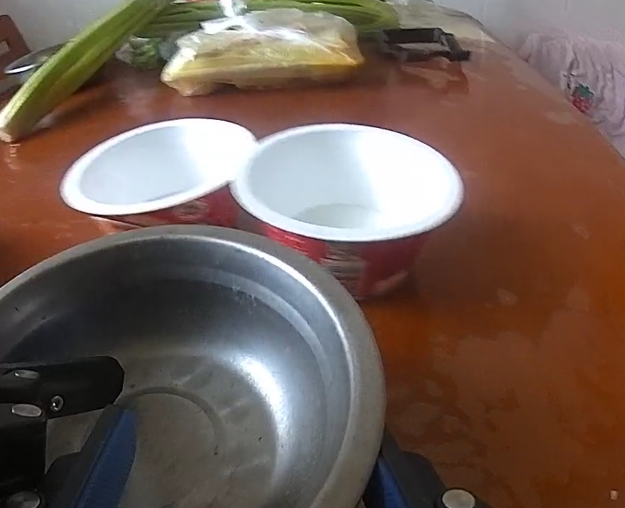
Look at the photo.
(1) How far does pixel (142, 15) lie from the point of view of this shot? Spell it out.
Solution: fifty-two centimetres
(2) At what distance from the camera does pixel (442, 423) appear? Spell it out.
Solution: seventeen centimetres
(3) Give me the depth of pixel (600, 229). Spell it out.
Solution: twenty-seven centimetres
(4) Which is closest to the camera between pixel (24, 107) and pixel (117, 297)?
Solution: pixel (117, 297)
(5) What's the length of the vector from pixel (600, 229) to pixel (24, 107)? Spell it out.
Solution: fifty-seven centimetres
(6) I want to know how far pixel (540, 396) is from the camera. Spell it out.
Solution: eighteen centimetres
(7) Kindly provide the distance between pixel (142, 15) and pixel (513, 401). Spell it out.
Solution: sixty-one centimetres
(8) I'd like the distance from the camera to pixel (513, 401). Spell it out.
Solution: seventeen centimetres
